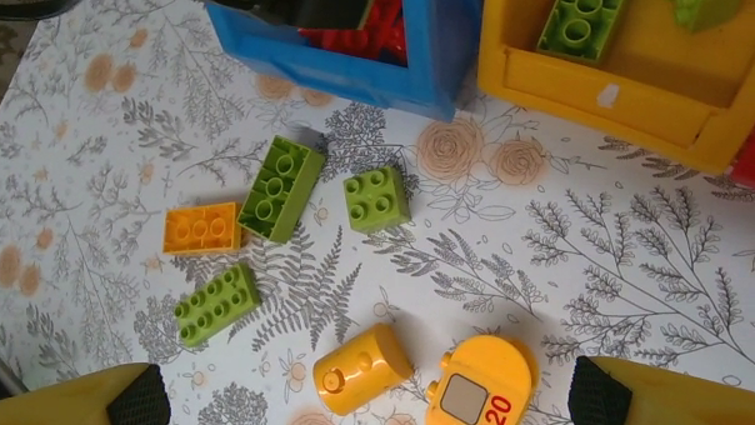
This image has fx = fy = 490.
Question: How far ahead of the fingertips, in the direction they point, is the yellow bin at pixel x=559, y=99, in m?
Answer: 0.164 m from the fingertips.

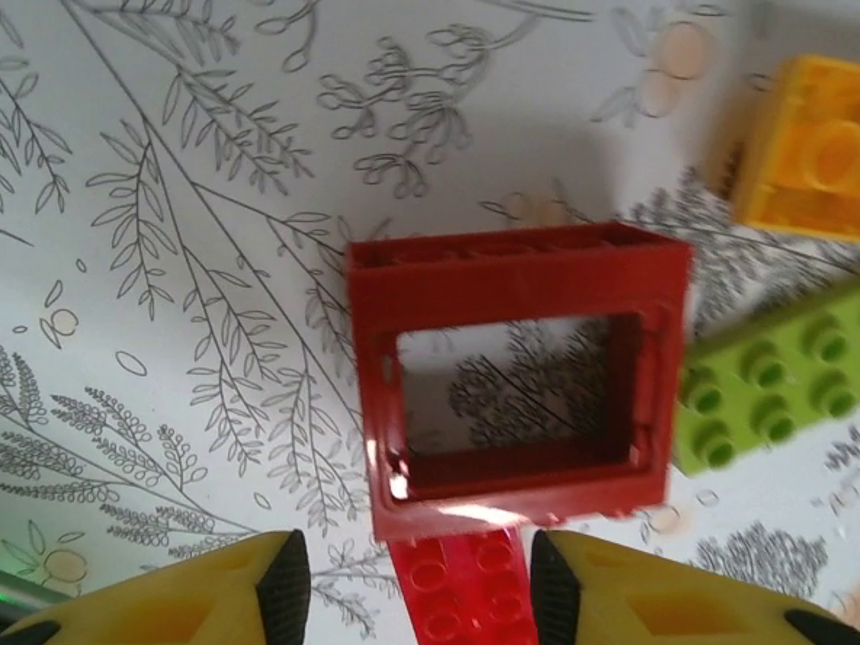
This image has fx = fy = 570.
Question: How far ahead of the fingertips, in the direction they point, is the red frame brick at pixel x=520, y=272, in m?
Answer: 0.027 m from the fingertips.

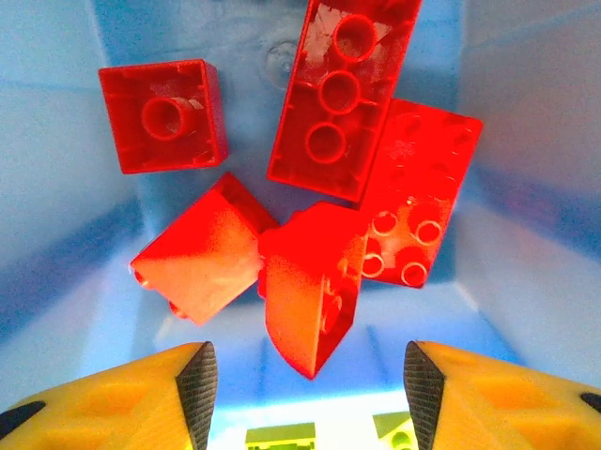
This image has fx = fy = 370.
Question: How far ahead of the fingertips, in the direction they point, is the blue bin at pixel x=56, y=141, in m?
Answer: 0.029 m from the fingertips.

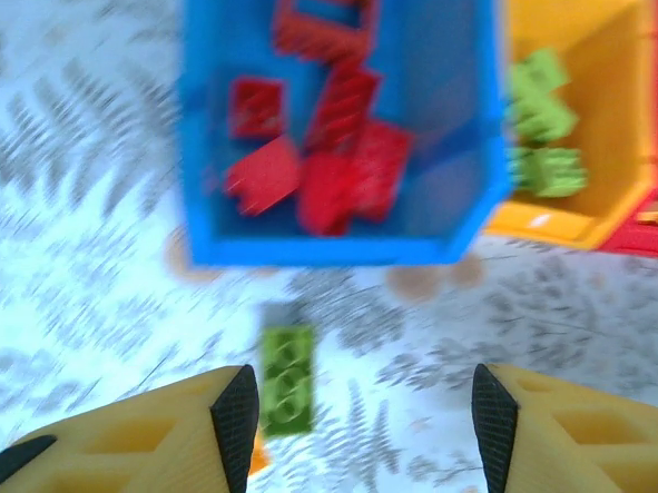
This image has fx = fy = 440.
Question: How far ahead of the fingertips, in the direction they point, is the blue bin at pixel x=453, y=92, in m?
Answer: 0.184 m from the fingertips.

